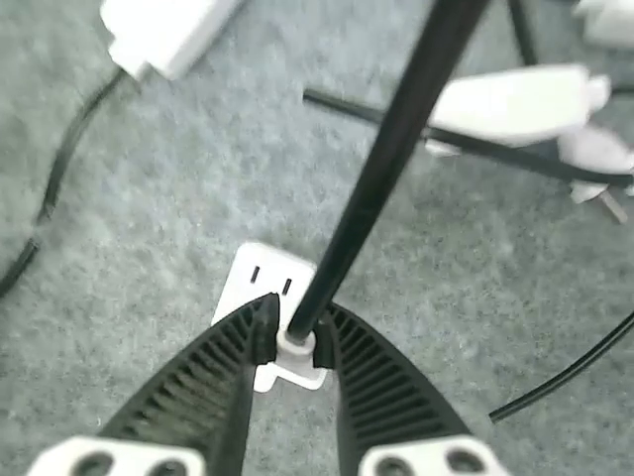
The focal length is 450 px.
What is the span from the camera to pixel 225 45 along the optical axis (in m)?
0.173

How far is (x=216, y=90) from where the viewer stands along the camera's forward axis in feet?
0.571

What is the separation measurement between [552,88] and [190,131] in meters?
0.130

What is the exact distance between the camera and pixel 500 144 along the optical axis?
0.477ft

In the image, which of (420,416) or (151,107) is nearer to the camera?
(420,416)

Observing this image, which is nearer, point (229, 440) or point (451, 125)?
point (229, 440)

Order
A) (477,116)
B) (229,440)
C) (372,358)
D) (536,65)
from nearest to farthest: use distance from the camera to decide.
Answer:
(229,440) → (372,358) → (477,116) → (536,65)

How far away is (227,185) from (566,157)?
132mm

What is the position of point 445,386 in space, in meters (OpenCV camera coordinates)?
(0.048, 0.060, 0.181)

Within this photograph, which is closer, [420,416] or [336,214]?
[420,416]

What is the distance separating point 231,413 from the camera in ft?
0.281

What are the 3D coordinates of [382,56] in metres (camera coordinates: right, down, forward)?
(0.022, -0.070, 0.173)

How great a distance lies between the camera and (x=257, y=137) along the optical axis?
17.5 cm

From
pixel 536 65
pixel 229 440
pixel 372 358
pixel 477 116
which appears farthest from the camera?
pixel 536 65

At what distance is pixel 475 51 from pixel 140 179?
139mm

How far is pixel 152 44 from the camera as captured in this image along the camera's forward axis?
0.155 metres

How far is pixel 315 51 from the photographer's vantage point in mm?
173

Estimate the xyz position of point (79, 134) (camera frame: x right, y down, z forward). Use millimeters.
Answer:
(-97, -41, 176)

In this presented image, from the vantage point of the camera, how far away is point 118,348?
0.182m

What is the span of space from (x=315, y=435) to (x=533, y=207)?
0.126m

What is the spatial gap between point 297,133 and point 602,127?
118mm

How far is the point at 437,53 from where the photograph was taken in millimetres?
62

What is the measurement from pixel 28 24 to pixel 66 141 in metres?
0.048
